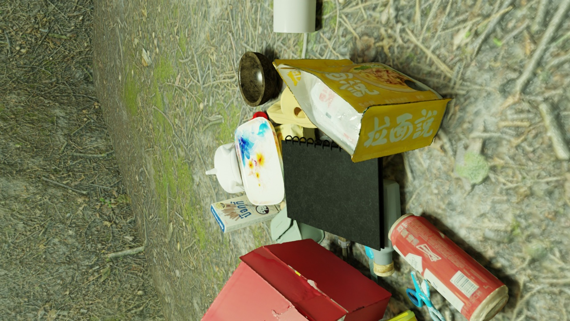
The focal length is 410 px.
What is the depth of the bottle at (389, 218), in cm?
69.1
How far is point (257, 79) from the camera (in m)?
0.897
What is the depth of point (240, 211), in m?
1.001
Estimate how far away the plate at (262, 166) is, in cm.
89.6
